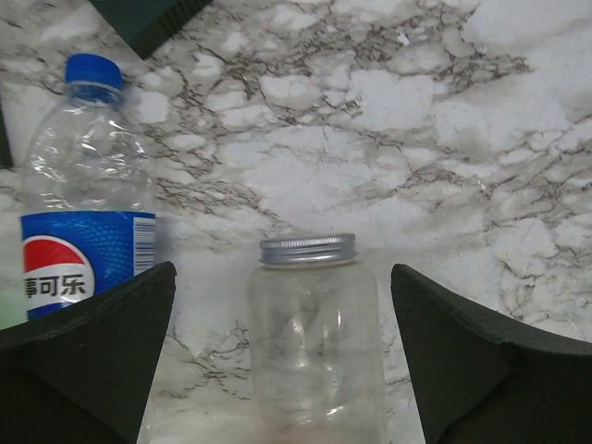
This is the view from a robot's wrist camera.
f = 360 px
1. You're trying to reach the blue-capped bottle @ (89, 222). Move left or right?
left
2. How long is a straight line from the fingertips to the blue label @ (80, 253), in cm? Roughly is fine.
11 centimetres
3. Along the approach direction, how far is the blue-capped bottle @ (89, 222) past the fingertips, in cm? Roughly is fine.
4 centimetres
